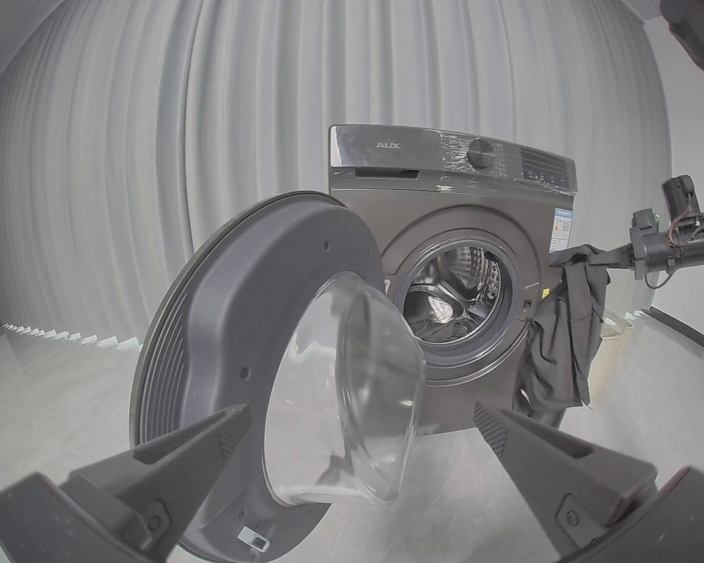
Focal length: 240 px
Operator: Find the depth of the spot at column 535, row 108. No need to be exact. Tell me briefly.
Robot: Approximately 80 centimeters.
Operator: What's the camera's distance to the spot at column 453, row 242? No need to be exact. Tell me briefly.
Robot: Approximately 47 centimeters.
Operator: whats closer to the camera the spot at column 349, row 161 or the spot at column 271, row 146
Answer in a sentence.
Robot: The spot at column 349, row 161 is nearer.
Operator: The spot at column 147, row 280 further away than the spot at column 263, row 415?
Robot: Yep.
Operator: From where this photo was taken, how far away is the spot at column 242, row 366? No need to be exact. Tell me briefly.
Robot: About 13 centimeters from the camera.
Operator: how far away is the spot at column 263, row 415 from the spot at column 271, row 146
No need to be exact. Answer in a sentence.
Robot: It's about 98 centimeters.
